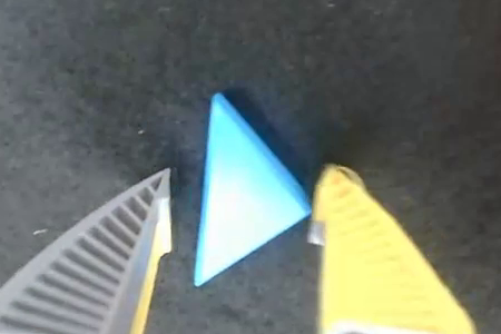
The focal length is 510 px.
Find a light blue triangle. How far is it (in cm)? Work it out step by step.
Location: (236, 190)
Edge pixels: (203, 189), (306, 199)
Size in pixels = √((306 - 203)² + (199 - 189)²) = 103 px
True size ≈ 2.4 cm
Depth = focal length · true size / size in pixels = 510 · 2.4 / 103 = 11.9 cm
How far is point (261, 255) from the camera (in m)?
0.125
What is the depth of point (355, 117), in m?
0.110
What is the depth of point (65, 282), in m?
0.089
